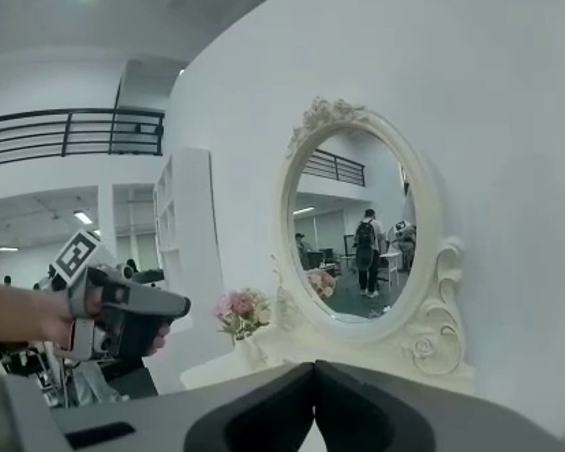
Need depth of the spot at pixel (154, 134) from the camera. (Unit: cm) 326 cm
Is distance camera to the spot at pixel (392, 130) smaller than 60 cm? yes
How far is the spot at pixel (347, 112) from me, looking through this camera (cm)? 48 cm
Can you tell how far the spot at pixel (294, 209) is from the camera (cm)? 73 cm
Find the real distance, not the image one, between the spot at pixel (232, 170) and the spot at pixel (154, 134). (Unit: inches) 125 in
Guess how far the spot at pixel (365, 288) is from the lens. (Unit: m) 0.52 m
